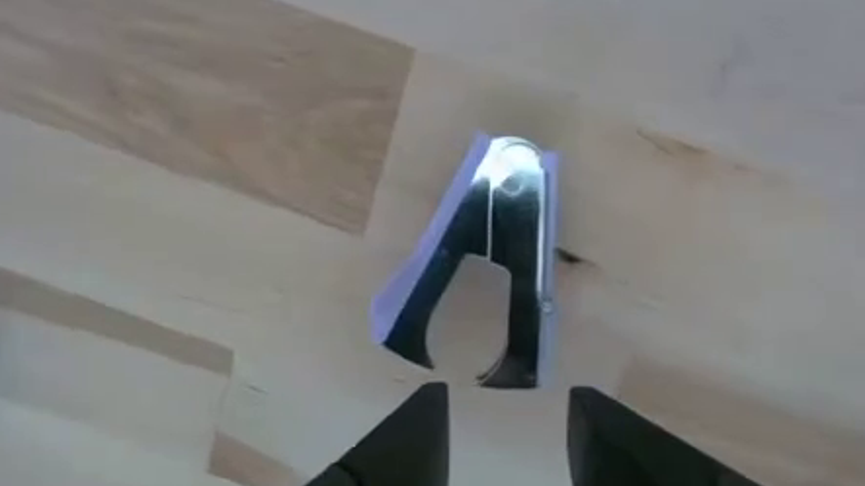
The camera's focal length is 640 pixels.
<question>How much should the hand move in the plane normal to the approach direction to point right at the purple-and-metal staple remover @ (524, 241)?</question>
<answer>right: 0.6 cm / up: 1.8 cm</answer>
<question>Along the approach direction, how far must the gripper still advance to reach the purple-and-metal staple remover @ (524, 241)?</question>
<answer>approximately 4.3 cm</answer>
